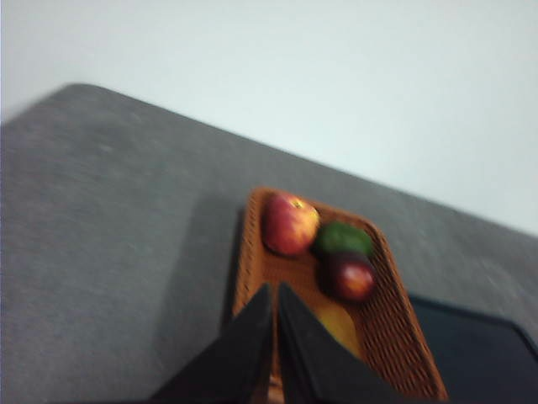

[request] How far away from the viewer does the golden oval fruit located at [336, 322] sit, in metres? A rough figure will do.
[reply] 0.36 meters
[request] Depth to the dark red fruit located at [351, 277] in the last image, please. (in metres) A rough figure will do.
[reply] 0.43 meters
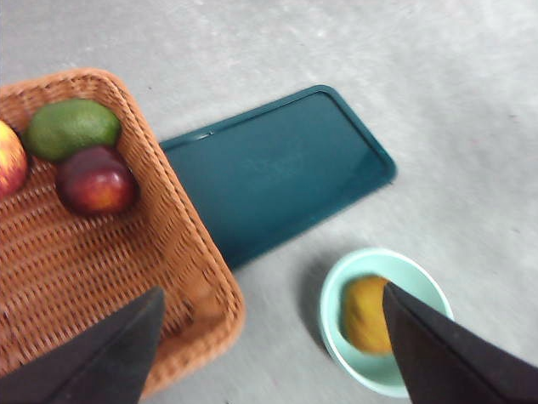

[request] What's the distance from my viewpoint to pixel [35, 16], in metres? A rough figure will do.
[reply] 0.47 meters
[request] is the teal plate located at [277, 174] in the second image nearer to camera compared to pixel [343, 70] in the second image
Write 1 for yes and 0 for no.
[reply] 1
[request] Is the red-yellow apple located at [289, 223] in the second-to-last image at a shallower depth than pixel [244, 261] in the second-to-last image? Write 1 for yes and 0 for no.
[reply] 0
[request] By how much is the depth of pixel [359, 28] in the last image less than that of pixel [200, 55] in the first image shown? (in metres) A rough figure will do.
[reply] 0.09 meters
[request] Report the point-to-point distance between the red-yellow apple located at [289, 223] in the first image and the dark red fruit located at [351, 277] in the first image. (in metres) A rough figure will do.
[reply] 0.09 meters
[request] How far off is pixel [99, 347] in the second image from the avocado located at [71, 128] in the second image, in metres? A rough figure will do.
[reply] 0.30 meters
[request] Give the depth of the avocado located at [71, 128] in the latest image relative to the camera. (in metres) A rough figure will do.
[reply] 0.34 meters
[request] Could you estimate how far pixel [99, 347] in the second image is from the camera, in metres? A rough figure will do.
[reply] 0.09 meters
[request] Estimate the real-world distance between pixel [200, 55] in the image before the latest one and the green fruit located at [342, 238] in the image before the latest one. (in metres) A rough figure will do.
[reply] 0.43 meters
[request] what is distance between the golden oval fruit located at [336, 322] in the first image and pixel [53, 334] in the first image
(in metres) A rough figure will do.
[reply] 0.24 meters
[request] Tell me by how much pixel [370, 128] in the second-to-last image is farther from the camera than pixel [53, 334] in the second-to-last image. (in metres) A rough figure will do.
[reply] 0.46 meters
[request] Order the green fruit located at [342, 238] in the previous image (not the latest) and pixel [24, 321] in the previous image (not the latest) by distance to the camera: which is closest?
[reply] pixel [24, 321] in the previous image (not the latest)
